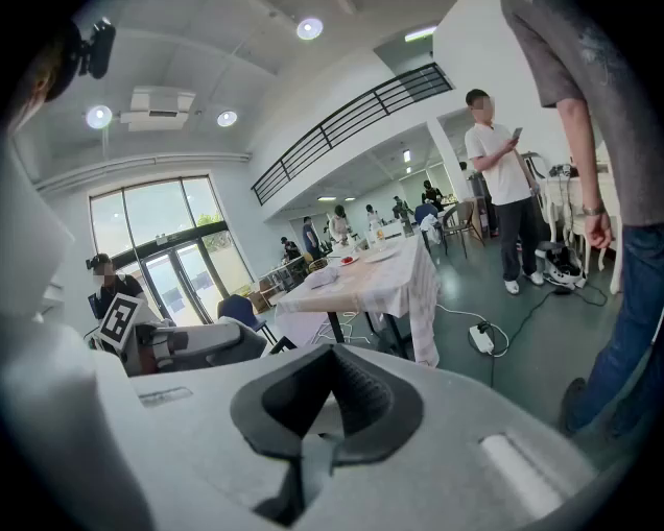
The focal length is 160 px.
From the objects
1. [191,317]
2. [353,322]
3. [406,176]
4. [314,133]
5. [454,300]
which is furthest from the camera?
[406,176]

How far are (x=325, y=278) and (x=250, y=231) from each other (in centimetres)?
441.6

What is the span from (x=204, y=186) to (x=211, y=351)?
18.296 ft

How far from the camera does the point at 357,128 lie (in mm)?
2907

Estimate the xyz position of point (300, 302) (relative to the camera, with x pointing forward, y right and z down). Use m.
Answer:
(0.714, -0.148, 0.170)

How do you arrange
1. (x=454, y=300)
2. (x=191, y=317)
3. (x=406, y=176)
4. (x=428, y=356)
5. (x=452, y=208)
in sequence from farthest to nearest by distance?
(x=406, y=176) → (x=191, y=317) → (x=452, y=208) → (x=454, y=300) → (x=428, y=356)

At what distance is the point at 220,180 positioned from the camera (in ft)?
12.408

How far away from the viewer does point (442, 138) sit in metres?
2.159

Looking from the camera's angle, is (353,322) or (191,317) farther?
(191,317)

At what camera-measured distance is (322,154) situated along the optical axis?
3400mm

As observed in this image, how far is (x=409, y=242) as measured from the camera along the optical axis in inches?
33.19

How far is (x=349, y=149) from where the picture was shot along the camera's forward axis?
3.074m

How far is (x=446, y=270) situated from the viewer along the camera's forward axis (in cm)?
177.2

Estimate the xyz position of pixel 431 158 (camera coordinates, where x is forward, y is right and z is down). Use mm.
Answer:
(3654, 2936, -3181)

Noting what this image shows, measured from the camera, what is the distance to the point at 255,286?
11.934 feet

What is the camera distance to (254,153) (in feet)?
13.866

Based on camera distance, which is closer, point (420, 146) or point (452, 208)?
point (452, 208)

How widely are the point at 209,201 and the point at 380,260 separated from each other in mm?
5097

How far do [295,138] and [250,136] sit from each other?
1877 millimetres

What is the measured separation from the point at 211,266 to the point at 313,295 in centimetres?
412.5

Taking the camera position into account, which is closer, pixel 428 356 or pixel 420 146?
pixel 428 356

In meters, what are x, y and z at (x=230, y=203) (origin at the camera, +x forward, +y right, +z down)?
(3.952, -2.953, -1.785)

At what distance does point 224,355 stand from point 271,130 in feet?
18.509
